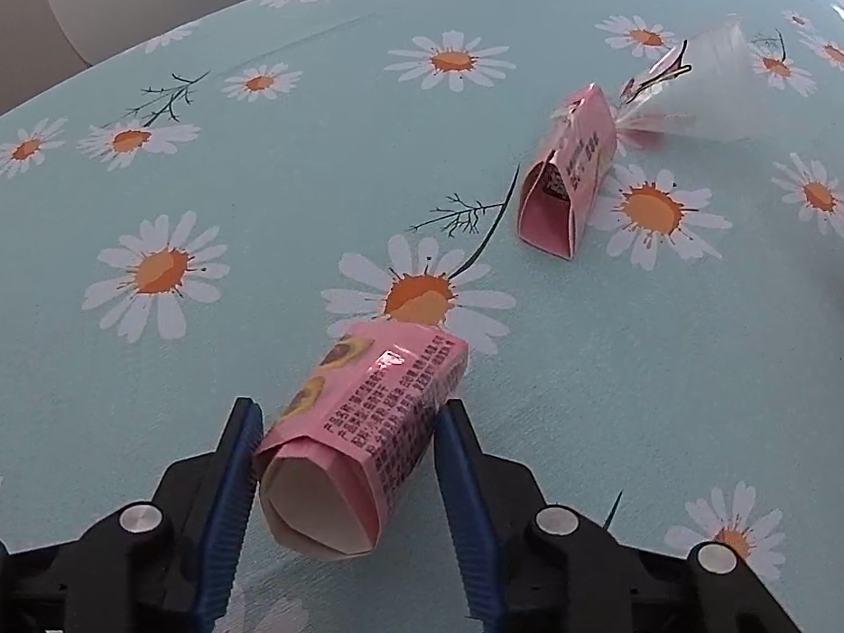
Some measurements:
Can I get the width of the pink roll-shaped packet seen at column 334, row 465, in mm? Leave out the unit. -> 30
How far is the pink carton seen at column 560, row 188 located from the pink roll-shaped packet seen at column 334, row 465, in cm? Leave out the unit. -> 12.7
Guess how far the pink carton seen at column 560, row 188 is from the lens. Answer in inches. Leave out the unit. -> 7.0
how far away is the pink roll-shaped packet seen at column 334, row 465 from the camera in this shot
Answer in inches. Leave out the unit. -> 3.9
